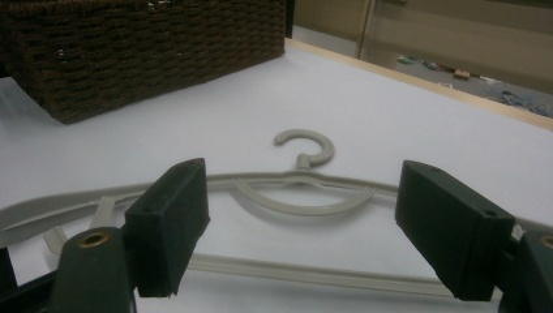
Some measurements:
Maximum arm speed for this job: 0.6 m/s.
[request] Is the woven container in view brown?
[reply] Yes, it's brown.
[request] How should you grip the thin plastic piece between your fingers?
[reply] Gently, so it doesn't bend or snap.
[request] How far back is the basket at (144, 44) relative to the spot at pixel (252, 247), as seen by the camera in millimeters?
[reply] The depth gap between the spot at pixel (252, 247) and the farther basket at (144, 44) is 141 millimetres.
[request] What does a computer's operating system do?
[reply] It manages the computer's hardware and lets other programs run on it.
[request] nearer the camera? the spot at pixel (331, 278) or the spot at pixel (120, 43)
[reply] Checking the spot at pixel (331, 278) against the spot at pixel (120, 43), the one with less depth is the spot at pixel (331, 278).
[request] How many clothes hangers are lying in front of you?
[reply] There is one clothes hanger.
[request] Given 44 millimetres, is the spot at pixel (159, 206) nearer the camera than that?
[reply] nope
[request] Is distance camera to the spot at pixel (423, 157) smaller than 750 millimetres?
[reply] yep
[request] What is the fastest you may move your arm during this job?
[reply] 0.6 m/s
